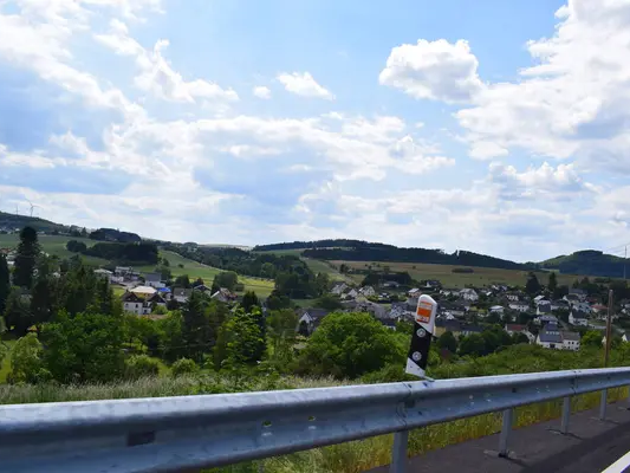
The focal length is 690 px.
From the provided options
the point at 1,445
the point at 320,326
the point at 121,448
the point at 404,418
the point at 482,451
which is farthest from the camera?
the point at 320,326

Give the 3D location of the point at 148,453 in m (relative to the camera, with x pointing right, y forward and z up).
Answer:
(-0.78, 3.24, -1.01)

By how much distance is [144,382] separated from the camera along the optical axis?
1274 cm

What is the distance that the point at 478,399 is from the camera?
6.64m

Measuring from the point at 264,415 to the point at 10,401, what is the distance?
8820mm

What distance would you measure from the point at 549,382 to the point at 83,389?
25.8ft

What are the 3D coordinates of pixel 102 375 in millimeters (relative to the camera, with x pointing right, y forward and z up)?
(-17717, 57918, -11577)

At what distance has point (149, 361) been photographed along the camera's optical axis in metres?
74.4

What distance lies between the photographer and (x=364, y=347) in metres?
54.0

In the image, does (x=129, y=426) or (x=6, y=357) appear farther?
(x=6, y=357)

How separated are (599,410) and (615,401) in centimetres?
286

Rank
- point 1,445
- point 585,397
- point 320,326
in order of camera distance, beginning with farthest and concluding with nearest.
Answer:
point 320,326 → point 585,397 → point 1,445

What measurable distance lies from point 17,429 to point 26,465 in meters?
0.19

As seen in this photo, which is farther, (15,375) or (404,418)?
(15,375)

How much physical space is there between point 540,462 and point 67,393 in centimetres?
727

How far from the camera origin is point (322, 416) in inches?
176

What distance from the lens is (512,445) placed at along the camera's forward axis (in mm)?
7939

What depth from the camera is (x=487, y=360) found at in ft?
111

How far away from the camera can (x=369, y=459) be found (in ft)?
20.5

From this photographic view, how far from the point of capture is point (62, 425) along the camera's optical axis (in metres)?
2.81

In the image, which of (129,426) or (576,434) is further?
(576,434)

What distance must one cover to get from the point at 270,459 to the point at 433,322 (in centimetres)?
181

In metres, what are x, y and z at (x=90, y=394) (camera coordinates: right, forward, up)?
(-3.51, 10.87, -2.47)
